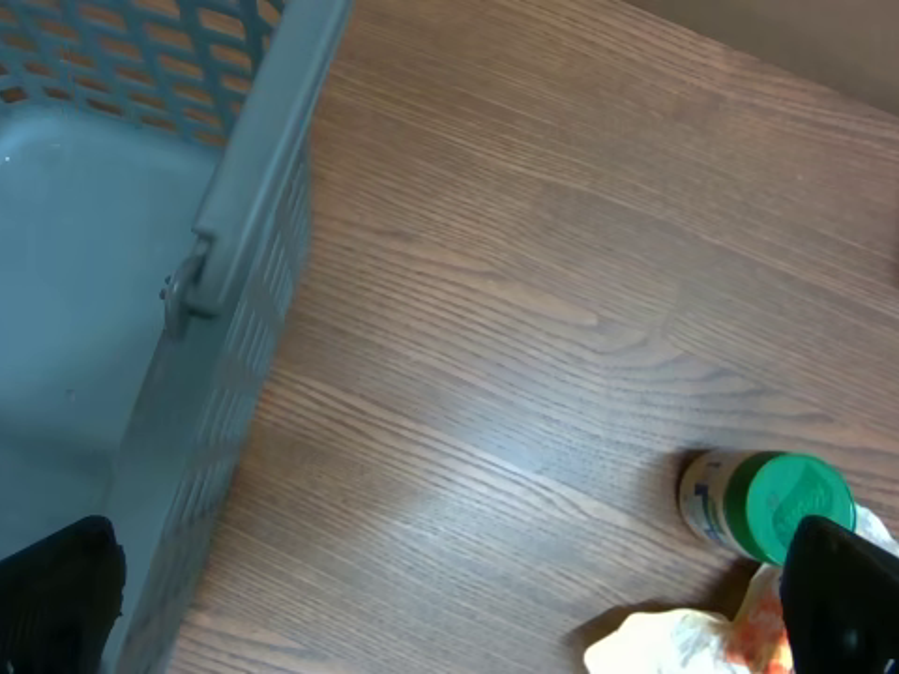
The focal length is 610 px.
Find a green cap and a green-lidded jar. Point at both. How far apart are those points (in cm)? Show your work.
Green cap: pixel (787, 487), depth: about 34.4 cm
Green-lidded jar: pixel (750, 493), depth: about 34.2 cm
Offset across the image: about 2.3 cm
Depth offset = 34.4 - 34.2 = 0.2 cm
Straight-line distance = sqrt(offset across the image^2 + depth offset^2) = sqrt(2.3^2 + 0.2^2) = 2.3 cm
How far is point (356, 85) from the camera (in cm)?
46.4
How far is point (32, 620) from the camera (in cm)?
7.2
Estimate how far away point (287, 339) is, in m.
0.427
